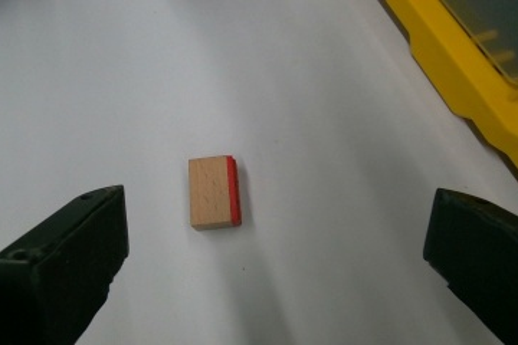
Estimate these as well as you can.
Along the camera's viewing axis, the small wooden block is 16 centimetres out.
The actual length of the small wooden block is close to 4 centimetres.
